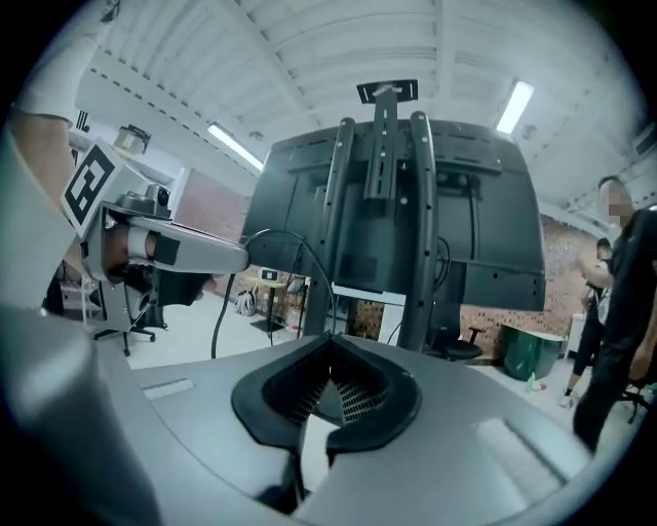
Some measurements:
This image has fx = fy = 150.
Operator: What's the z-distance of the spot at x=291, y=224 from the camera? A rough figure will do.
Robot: About 0.54 m.
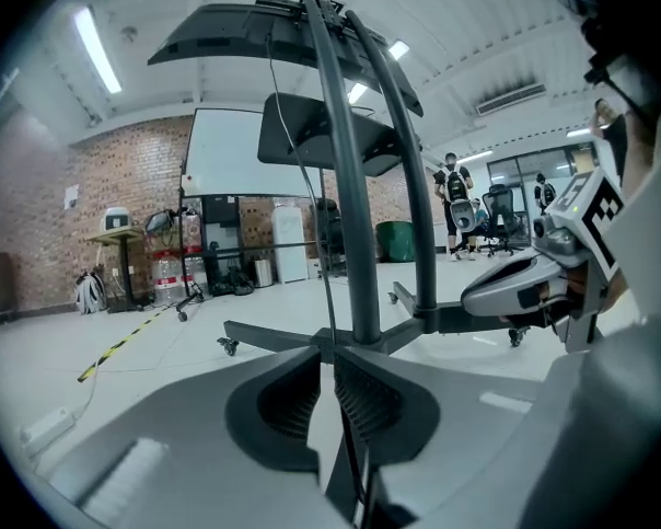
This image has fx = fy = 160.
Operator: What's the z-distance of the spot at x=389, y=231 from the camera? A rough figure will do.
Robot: About 2.53 m.
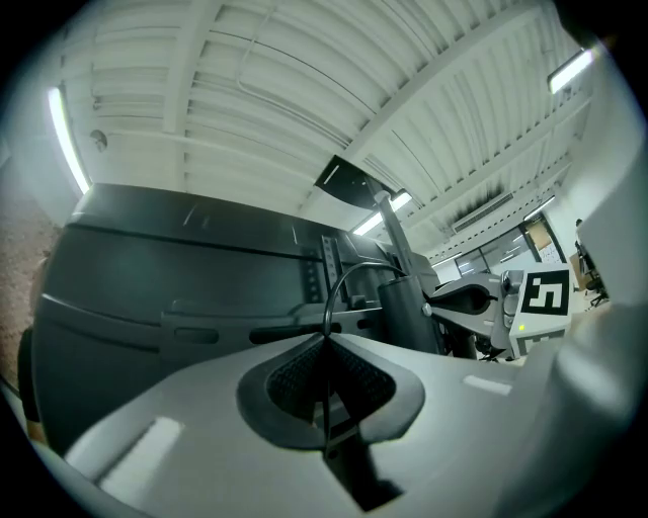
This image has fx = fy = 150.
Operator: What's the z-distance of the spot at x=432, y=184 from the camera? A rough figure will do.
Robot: About 1.74 m.
